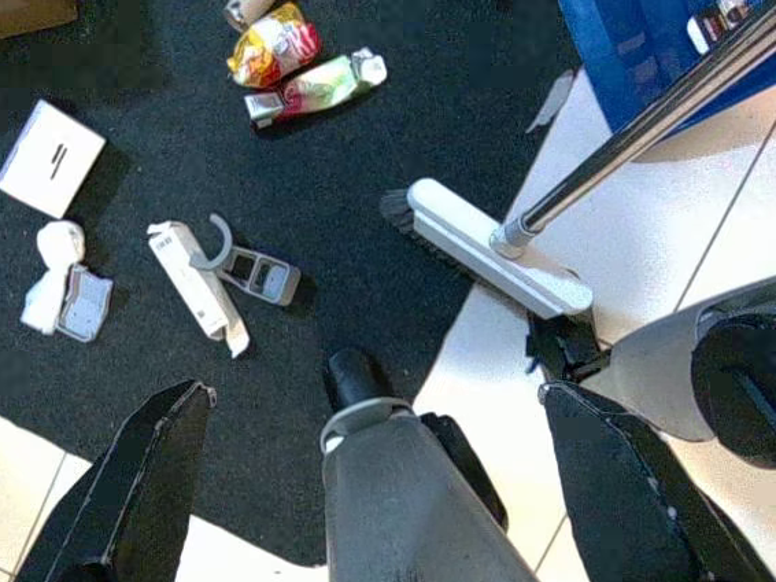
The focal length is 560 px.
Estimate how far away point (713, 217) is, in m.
0.642
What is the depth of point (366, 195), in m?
0.634
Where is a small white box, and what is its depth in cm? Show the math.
Position in the image: (51, 158)
Edge pixels: (26, 205), (73, 119)
Span in the image = √((73 - 26)² + (205 - 119)²) = 98 px
Physical span ≈ 10.4 cm
Distance from the camera = focal length × physical span / span in the image = 560 × 10.4 / 98 = 59.4 cm
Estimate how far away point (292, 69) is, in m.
0.598
